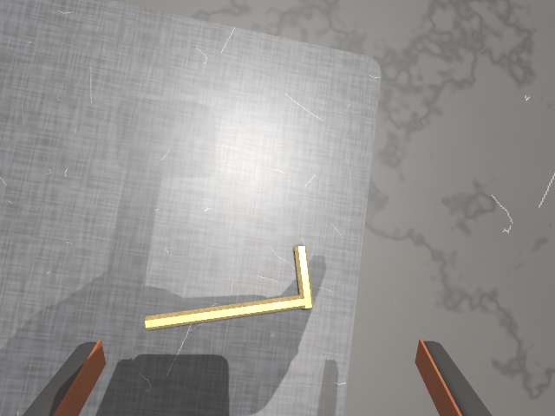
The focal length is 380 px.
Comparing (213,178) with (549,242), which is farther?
(549,242)

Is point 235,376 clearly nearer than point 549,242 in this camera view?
Yes

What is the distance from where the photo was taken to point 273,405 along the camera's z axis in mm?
172

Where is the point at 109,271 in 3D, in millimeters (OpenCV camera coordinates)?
(-74, 28, 168)

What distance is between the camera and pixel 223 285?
0.571 feet

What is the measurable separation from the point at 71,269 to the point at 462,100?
0.21 m

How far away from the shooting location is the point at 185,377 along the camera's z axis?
16.8cm

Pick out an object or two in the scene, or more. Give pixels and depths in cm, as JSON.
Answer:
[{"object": "hex key", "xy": [244, 307], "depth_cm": 16.9}]

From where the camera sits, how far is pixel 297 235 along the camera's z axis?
182 mm

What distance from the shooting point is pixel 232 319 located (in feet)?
0.57

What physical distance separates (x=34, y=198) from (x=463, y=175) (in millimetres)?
207

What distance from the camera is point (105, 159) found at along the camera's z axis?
0.17 meters

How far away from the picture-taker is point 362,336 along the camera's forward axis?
181mm

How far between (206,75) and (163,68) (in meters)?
0.02

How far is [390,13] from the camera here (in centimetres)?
20.2

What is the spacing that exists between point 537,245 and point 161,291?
0.630ft

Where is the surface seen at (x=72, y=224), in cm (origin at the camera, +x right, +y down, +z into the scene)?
(-9.1, 0.7, 16.7)
